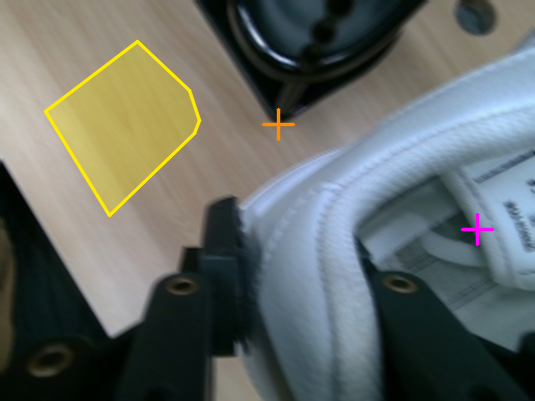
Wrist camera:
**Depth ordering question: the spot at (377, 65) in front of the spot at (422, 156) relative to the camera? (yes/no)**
no

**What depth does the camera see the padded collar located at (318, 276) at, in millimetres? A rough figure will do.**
~73 millimeters

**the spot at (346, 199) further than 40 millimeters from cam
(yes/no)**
yes

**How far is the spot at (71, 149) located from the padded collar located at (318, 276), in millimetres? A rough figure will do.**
~343 millimeters

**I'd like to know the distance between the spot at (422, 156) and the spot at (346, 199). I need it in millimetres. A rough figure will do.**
~18 millimeters

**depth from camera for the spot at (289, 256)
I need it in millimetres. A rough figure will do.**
~80 millimeters

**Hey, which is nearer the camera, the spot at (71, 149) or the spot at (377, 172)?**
the spot at (377, 172)

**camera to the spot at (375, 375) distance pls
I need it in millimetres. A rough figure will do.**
~64 millimeters

